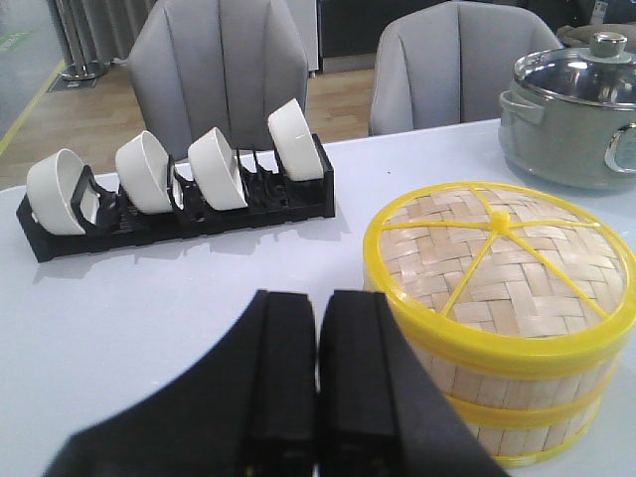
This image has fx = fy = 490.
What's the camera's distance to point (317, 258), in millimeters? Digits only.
630
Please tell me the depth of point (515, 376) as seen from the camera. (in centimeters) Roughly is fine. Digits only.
34
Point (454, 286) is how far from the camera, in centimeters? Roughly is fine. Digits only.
37
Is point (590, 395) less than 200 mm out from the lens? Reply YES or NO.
NO
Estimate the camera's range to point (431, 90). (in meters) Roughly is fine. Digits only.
1.06
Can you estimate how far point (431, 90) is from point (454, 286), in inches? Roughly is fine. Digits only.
31
